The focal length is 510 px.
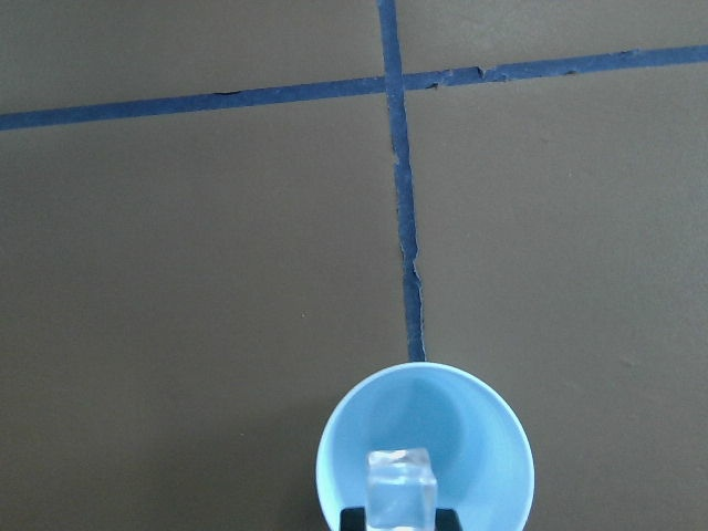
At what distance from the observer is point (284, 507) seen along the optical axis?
264 millimetres

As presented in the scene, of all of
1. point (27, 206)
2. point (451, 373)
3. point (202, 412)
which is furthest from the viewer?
point (27, 206)

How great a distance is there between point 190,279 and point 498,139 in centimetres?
18.6

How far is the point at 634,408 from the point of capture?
260 millimetres

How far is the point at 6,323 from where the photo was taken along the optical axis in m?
0.284

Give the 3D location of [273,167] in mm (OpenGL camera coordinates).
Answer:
(-46, 54, -287)

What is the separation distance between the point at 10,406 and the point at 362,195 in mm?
225

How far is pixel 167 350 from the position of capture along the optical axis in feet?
0.911

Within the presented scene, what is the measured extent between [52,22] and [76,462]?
256mm

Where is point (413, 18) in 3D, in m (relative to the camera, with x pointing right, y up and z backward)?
(0.033, 0.141, -0.294)

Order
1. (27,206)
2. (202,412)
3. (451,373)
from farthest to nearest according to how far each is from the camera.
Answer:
(27,206), (202,412), (451,373)

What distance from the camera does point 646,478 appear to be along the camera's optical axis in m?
0.256

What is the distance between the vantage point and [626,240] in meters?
0.271

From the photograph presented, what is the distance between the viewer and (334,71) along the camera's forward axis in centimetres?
29.2

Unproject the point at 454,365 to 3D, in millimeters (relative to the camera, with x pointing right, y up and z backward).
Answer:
(52, -53, -268)

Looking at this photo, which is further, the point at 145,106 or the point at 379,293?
the point at 145,106

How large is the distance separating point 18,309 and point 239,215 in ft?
0.441

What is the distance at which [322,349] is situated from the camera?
0.273 meters

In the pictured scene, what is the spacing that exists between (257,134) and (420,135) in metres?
0.092

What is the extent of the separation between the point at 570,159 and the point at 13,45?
1.090 ft

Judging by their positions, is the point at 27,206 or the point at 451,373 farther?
the point at 27,206

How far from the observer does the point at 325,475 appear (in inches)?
8.92

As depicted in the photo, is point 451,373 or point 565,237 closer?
point 451,373
